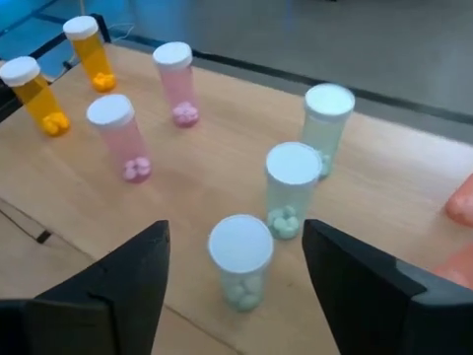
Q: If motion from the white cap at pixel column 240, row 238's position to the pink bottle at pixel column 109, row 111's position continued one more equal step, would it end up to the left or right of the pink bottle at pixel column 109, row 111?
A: left
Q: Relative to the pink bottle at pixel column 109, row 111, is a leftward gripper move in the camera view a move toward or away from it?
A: toward
